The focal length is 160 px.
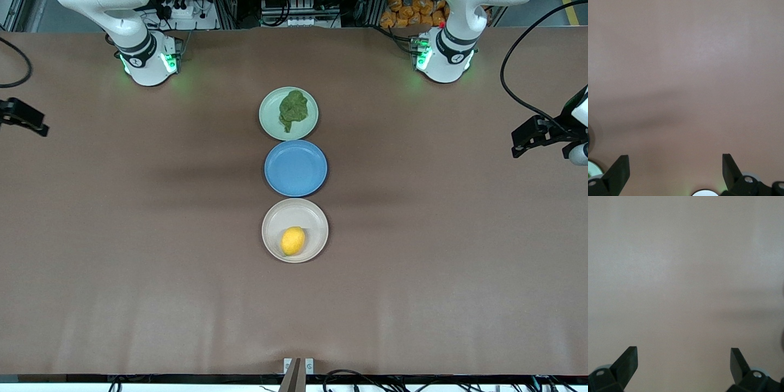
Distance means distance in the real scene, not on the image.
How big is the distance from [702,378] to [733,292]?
35.4cm

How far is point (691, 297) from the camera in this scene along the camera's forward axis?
0.580m

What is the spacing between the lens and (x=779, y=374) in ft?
1.947

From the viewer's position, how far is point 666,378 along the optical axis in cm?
61.7

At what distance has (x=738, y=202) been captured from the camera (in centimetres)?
53.9

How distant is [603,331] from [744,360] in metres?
0.613

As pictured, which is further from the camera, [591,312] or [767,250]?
[591,312]

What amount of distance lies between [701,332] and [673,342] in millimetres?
113

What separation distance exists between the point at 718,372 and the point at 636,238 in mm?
585

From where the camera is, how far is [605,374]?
0.107 m

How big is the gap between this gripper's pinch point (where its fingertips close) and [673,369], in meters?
0.504

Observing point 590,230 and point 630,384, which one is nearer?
point 590,230

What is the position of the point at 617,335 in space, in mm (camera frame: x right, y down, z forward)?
(-261, 158, 610)

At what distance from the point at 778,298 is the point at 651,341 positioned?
50.2 cm

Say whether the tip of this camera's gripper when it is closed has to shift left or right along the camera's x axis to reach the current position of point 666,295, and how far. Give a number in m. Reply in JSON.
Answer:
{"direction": "left", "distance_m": 0.069}

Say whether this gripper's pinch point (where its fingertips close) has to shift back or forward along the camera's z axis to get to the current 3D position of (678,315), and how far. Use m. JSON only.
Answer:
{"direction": "forward", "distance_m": 0.426}

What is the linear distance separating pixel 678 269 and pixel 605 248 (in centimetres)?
26.9

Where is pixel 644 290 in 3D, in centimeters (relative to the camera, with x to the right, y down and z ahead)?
(-15.2, -1.4, 58.7)

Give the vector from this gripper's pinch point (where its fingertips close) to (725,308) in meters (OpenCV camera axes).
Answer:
(0.146, -0.010, 0.414)

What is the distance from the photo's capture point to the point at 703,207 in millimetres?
546

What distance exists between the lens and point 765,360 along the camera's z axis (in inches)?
23.22

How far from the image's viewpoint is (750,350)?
0.588 m

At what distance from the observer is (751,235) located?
547 mm

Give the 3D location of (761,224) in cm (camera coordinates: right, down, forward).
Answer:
(26.3, -24.5, 54.2)

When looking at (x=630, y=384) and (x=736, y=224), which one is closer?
(x=736, y=224)
